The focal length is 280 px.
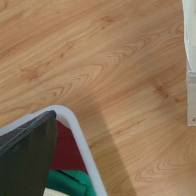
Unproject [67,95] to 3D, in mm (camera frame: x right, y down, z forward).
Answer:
(-54, -5, 540)

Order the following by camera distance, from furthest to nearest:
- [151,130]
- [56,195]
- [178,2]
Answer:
[178,2] > [151,130] > [56,195]

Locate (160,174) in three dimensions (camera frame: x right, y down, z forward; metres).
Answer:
(0.101, 0.123, 0.449)

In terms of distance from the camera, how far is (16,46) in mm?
609

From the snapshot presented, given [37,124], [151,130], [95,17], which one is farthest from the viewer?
[95,17]

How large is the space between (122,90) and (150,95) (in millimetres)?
53

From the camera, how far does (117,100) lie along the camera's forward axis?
1.655 ft

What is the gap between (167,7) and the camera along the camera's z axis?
51.3 cm

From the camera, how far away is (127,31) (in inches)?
20.89

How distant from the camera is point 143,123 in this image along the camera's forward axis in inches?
18.82

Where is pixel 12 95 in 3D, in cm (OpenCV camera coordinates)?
(-16.5, -0.5, 58.1)

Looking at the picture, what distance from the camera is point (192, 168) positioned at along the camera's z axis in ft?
1.426

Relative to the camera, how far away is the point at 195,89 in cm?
23.2

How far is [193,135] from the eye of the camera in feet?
1.460

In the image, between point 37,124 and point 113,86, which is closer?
point 37,124

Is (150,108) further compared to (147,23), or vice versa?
(147,23)

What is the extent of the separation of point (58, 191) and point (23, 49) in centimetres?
33.6

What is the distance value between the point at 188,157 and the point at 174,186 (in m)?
0.049

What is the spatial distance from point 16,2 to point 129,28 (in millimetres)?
272

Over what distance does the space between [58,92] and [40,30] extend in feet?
0.476

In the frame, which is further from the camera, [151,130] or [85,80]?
[85,80]

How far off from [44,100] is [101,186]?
239 mm

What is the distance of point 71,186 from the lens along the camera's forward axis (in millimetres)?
371
